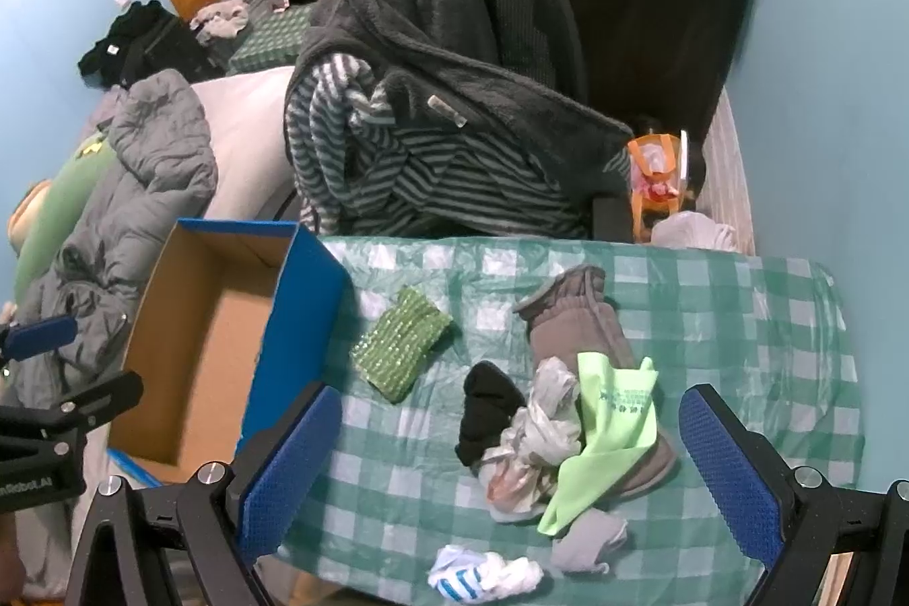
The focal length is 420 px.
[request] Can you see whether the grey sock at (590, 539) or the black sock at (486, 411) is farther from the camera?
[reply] the black sock
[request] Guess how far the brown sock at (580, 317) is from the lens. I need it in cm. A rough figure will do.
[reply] The camera is 36 centimetres from the brown sock at (580, 317).
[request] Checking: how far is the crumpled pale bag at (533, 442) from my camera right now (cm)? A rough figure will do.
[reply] Looks like 30 centimetres.
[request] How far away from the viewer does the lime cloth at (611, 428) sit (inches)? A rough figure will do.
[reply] Maybe 12 inches.
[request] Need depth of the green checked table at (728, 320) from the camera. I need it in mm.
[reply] Approximately 389 millimetres.
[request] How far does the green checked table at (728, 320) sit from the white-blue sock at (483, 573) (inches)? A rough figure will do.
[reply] Around 13 inches, point to point.
